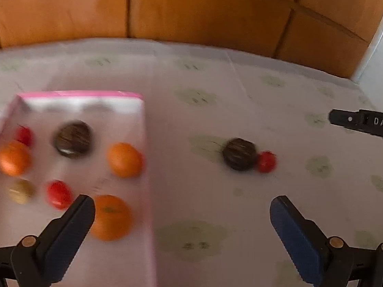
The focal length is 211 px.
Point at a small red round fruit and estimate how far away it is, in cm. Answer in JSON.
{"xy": [266, 161], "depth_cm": 24.7}
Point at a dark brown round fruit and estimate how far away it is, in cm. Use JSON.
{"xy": [239, 154], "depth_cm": 24.5}
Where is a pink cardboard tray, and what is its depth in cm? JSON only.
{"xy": [129, 267], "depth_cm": 15.7}
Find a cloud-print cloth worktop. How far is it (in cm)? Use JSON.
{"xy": [286, 100], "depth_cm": 37.6}
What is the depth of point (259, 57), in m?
0.477
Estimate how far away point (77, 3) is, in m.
0.353
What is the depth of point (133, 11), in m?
0.398
